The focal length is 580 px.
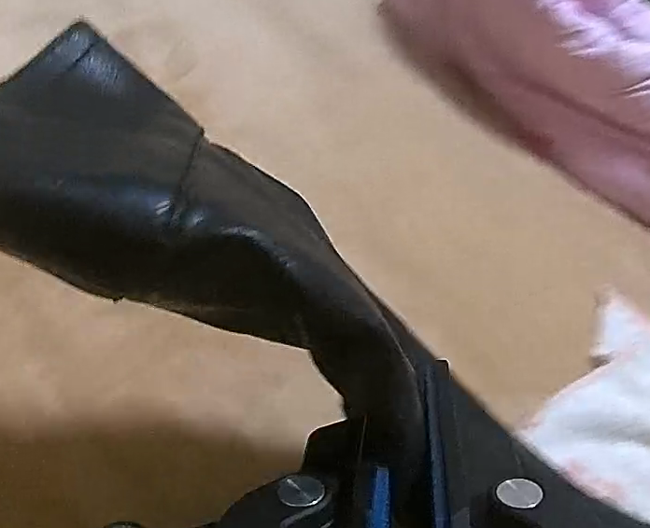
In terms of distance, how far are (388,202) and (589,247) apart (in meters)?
0.300

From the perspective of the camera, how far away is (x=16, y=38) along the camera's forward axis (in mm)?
451

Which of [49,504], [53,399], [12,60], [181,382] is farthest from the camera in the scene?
[12,60]

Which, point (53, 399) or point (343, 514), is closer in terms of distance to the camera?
point (343, 514)

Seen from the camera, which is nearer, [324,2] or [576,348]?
[576,348]

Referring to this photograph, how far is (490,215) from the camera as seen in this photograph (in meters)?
0.594

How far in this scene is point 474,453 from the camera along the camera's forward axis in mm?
86

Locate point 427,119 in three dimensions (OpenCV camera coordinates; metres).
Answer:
(0.130, -0.187, 0.719)

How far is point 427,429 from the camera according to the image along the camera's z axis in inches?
3.63

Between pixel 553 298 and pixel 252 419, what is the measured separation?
34.6cm

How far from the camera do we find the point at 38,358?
26.1 cm

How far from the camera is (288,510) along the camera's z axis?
78mm

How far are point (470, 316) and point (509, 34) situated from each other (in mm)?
512

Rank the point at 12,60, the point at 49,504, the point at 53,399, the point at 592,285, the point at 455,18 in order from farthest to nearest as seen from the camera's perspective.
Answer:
1. the point at 455,18
2. the point at 592,285
3. the point at 12,60
4. the point at 53,399
5. the point at 49,504

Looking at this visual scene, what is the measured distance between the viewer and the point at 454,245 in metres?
0.513

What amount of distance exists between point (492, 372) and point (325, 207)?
0.187m

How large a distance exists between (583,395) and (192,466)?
0.984 ft

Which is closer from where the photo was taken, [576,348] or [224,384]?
[224,384]

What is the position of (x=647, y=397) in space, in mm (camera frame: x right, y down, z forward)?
(270, 118, 424)

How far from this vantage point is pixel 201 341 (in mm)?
317

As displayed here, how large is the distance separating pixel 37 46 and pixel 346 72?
0.399 meters

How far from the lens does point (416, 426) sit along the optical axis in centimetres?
9.0

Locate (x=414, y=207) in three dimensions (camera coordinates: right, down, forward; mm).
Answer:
(83, -53, 532)
